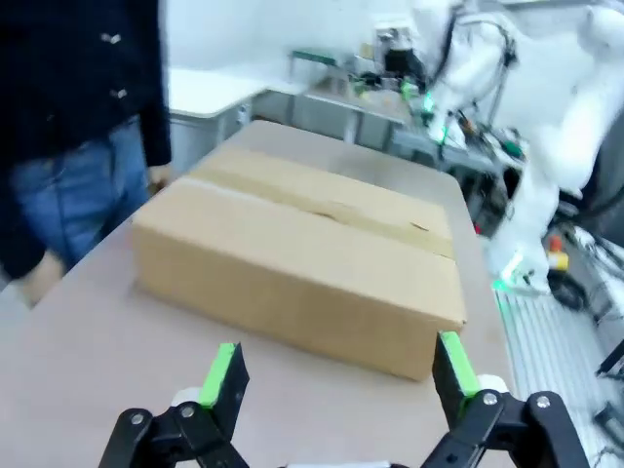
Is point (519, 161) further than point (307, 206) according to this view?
Yes

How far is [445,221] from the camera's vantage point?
0.46 m

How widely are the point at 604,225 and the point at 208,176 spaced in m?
3.49

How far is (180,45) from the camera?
2.04m

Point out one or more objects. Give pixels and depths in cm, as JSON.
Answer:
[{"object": "box", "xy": [303, 264], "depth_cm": 33.7}]

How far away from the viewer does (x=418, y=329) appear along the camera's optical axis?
32.7cm

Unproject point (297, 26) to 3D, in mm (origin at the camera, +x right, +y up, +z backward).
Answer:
(-121, 1843, -2688)

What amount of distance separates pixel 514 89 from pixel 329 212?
313.5 centimetres

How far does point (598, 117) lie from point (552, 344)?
1.690 feet

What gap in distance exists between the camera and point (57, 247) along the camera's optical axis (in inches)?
18.39

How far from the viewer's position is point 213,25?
2.19m

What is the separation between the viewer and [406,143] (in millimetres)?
1776

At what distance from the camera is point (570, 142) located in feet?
1.90

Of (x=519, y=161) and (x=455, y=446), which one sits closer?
(x=455, y=446)

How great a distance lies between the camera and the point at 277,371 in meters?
0.35

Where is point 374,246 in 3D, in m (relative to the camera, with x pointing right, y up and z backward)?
(0.069, -0.008, -0.385)

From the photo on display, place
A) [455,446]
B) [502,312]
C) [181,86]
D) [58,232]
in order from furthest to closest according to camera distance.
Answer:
[181,86]
[502,312]
[58,232]
[455,446]

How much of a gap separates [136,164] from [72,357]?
0.40 metres
